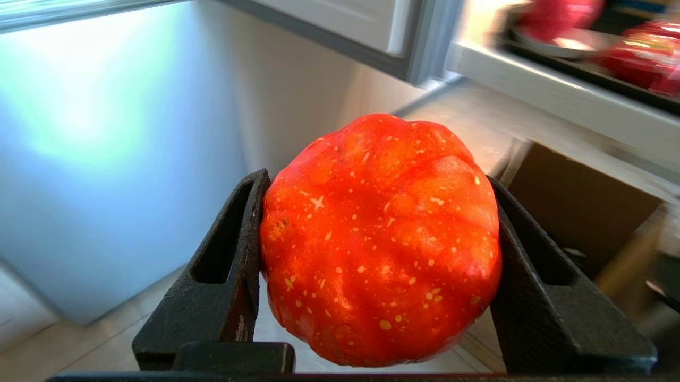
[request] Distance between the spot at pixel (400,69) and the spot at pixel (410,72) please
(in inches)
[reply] 0.8 inches
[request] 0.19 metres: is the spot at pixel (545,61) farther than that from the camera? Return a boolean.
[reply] true
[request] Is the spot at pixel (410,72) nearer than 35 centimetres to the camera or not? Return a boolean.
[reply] false
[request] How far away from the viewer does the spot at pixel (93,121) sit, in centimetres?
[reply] 71.7 centimetres
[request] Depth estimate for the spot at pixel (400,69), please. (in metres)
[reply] 0.478 metres
